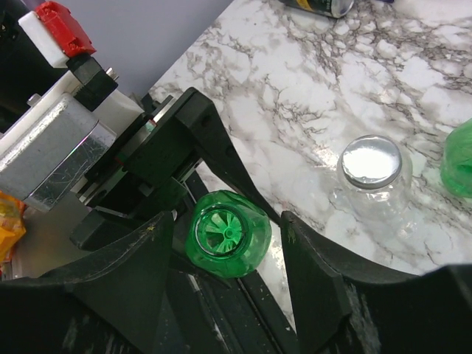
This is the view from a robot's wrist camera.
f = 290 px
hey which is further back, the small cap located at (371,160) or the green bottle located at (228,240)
small cap
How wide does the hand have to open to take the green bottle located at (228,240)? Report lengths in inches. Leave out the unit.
2.0
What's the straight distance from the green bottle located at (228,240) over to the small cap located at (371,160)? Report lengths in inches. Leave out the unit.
6.8
